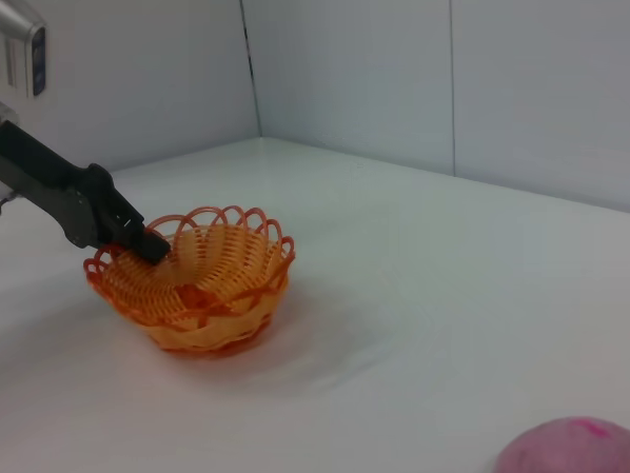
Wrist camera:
Prompt: I'd like to know which is nearer the camera: pixel x=183, y=237 or pixel x=233, y=419.
Response: pixel x=233, y=419

Prompt: Need to know how much deeper pixel x=460, y=268 is than pixel x=464, y=458. Give it in cm. Leave out the unit.
Response: 18.1

Prompt: Tell which is farther away: pixel x=135, y=111 or pixel x=587, y=316.
Response: pixel x=135, y=111

Prompt: Tell me the distance from the camera to pixel x=435, y=433. Give it in cm. Leave out the unit.
Response: 29.4

